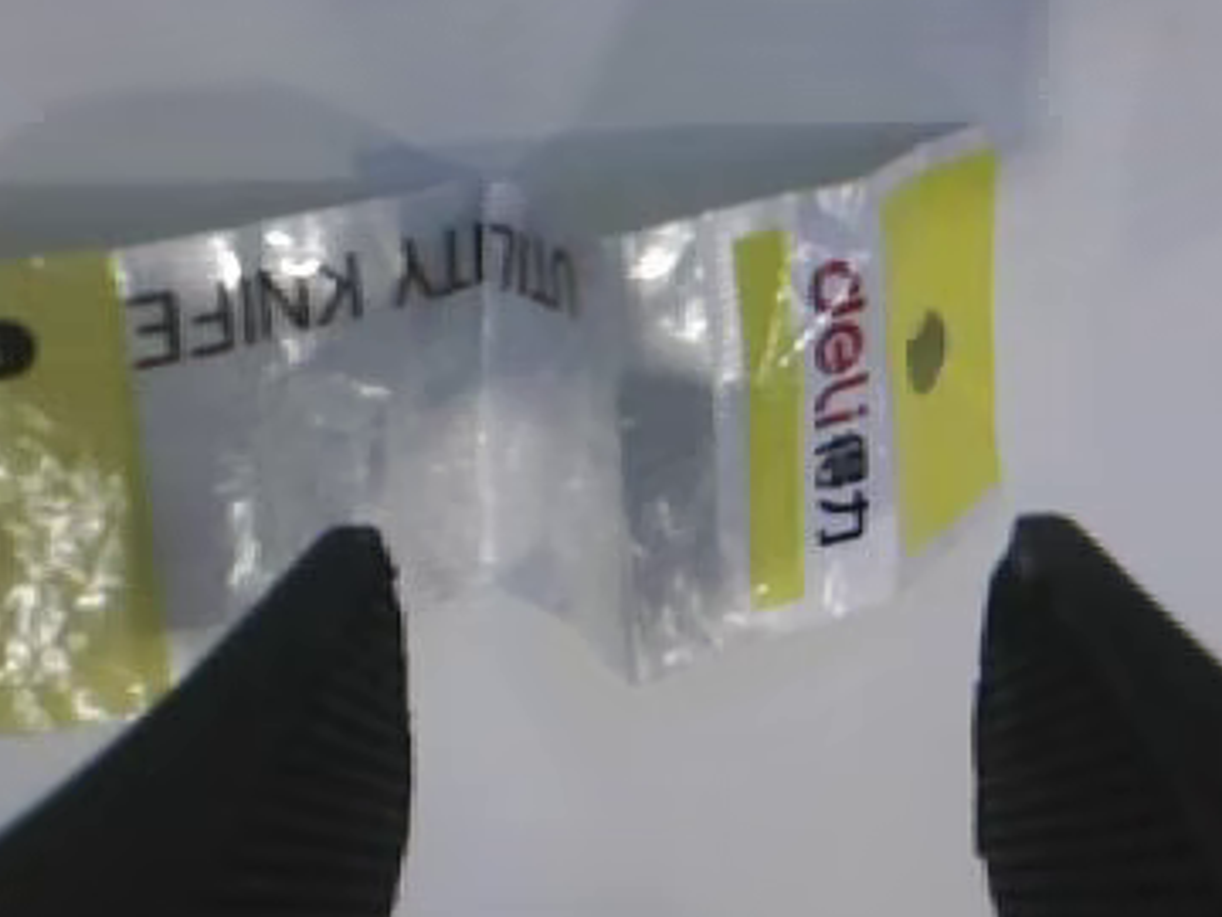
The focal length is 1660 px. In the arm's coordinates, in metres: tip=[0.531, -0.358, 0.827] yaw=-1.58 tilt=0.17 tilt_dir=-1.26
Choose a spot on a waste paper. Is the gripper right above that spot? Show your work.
Waste paper: pixel (358, 439)
Where the gripper would land: (652, 469)
Offset right in the picture ≈ -0.023 m
Offset up in the picture ≈ -0.001 m
Picture right, in the arm's axes = (cos(yaw), sin(yaw)) = (cos(-1.58), sin(-1.58)) = (-0.009, -1.000)
Picture up, in the arm's axes = (-sin(yaw), cos(yaw)) = (1.000, -0.009)
Move = offset right × picture right + offset up × picture up = -0.023 × (-0.009, -1.000) + (-0.001) × (1.000, -0.009) = (-0.001, 0.023) m
Goal = tip + move = (0.531, -0.358) + (-0.001, 0.023) = (0.530, -0.335) m
Distance to move = √((-0.001)² + 0.023²) = 0.023 m
Lined up (within 0.02 m)? 0.023 ≥ 0.02, so no
